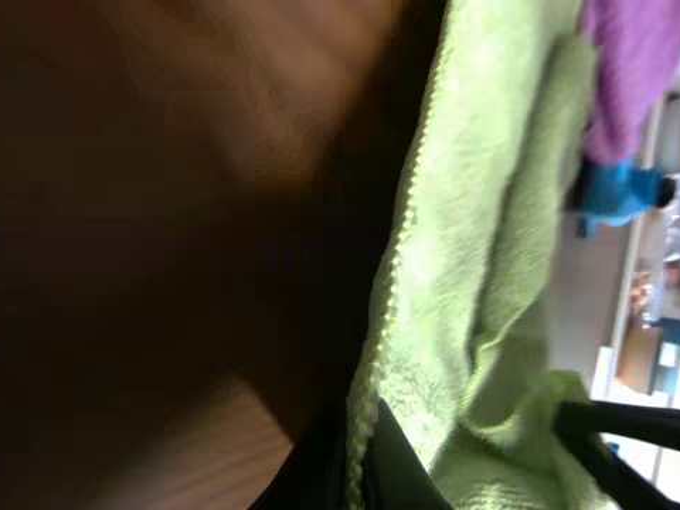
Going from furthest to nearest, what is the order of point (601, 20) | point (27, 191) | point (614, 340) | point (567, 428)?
point (614, 340) → point (601, 20) → point (567, 428) → point (27, 191)

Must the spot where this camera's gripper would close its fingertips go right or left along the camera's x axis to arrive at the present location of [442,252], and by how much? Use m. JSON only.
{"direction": "right", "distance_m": 0.037}

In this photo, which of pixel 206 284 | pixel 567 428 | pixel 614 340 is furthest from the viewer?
pixel 614 340

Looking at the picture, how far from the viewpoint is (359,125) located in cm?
12.5

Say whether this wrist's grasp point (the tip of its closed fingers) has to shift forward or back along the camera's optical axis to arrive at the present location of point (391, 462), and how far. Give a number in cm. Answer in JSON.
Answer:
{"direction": "back", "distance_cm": 3.0}

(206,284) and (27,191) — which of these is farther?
(206,284)

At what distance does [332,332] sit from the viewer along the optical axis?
0.430 feet

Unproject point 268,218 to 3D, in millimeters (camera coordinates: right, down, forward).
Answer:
(-16, -8, 104)

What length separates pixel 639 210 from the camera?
1.290 ft

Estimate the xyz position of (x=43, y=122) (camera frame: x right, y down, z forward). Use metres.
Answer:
(-0.042, -0.019, 0.065)

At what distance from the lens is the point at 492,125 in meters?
0.193

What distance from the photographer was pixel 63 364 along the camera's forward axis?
0.242 ft

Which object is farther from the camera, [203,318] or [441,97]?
[441,97]

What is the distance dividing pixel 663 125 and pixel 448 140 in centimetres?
120.1

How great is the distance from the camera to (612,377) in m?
1.075

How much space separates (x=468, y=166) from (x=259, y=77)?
10.7cm

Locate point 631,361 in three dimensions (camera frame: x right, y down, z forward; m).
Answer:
(0.708, 0.260, 1.094)

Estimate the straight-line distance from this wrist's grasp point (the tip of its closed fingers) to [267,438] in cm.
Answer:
3.2

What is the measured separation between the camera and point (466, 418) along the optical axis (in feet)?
0.702

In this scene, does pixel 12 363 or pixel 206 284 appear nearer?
pixel 12 363

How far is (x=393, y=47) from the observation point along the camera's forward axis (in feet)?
0.431

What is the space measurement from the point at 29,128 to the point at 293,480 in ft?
0.198

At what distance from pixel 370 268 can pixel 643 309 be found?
122.6 cm

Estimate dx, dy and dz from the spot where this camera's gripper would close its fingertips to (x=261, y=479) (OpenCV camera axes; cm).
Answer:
(-2.1, 2.4, 2.3)

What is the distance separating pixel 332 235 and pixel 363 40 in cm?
5.2

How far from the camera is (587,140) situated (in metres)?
0.345

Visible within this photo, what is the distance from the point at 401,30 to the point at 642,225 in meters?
1.184
